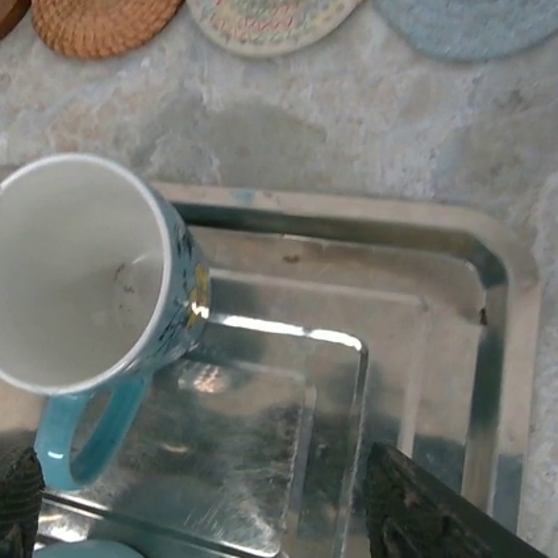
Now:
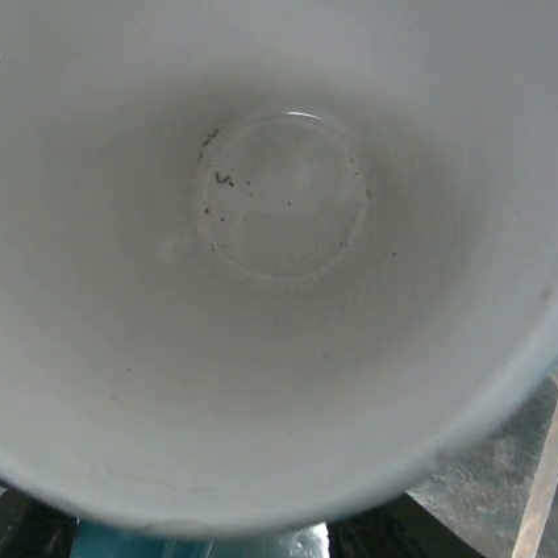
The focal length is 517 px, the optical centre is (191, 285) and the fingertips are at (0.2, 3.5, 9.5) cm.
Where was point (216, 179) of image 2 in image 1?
[124, 289]
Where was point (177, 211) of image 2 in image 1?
[100, 306]
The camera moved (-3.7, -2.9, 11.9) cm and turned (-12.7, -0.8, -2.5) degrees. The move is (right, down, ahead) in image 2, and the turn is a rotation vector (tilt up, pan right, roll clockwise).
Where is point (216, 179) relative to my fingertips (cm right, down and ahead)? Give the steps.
In image 1: (124, 289)
Lens distortion: small
With the camera's turn undone = (124, 289) rotated by (12.7, 0.8, 2.5) degrees = (132, 170)
Shift in x = 132 - 216 = -84 px
Pixels from centre = 132 - 191 = -59 px
Depth = (focal length * move right - pixels from centre * move ahead) / shift = (517 * (-3.7) - (-59) * 11.9) / (-84) = (-1912.9 - (-702.1)) / (-84) = -1210.8 / (-84) = 14.4 cm
Right of the camera = (x - centre x) * depth / focal length = (216 - 191) * 14.4 / 517 = 0.7 cm
Down from the camera = (y - centre y) * depth / focal length = (179 - 285) * 14.4 / 517 = -3.0 cm
From the fingertips = (right, down, depth) - fingertips = (0.7, -3.0, 14.4) - (0.2, 3.5, 9.5) = (0.5, -6.5, 4.9) cm
Between the fingers? no
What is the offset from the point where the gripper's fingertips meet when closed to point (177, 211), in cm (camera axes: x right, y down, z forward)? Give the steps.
In image 1: (100, 306)
Lens distortion: small
With the camera's turn undone = (100, 306) rotated by (12.7, 0.8, 2.5) degrees = (108, 187)
Shift in x = 108 - 177 = -69 px
Pixels from centre = 108 - 191 = -83 px
Depth = (focal length * move right - pixels from centre * move ahead) / shift = (517 * (-3.7) - (-83) * 11.9) / (-69) = (-1912.9 - (-987.7)) / (-69) = -925.2 / (-69) = 13.4 cm
Right of the camera = (x - centre x) * depth / focal length = (177 - 191) * 13.4 / 517 = -0.4 cm
Down from the camera = (y - centre y) * depth / focal length = (211 - 285) * 13.4 / 517 = -1.9 cm
From the fingertips = (right, down, depth) - fingertips = (-0.4, -1.9, 13.4) - (0.2, 3.5, 9.5) = (-0.6, -5.4, 3.9) cm
Between the fingers? no
